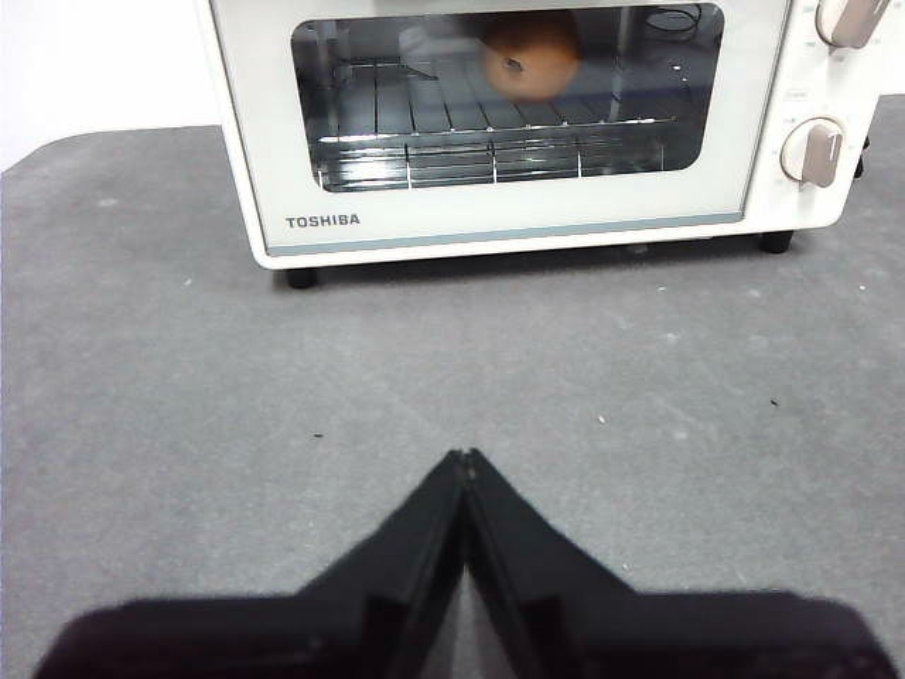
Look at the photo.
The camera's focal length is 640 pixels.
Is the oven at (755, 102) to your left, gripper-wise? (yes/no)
no
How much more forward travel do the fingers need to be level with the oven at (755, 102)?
Close to 0.278 meters.
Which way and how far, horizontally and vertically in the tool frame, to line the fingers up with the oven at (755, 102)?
Move 0.162 meters to the right and 0.069 meters up.
